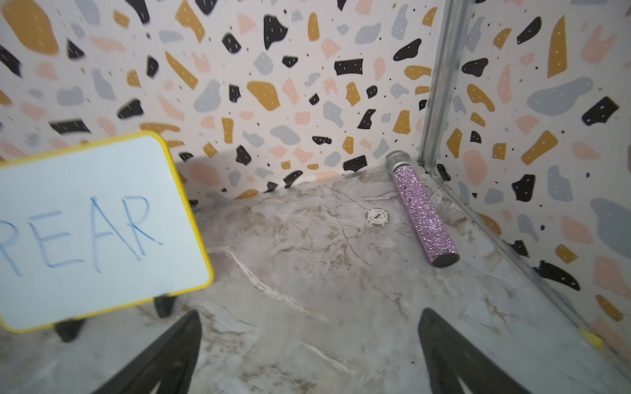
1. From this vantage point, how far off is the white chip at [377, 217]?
Approx. 15.4 inches.
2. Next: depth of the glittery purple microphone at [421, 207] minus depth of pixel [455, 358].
Approx. 10.7 inches.
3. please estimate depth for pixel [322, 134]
Approx. 18.3 inches.
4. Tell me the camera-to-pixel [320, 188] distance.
Approx. 18.7 inches.
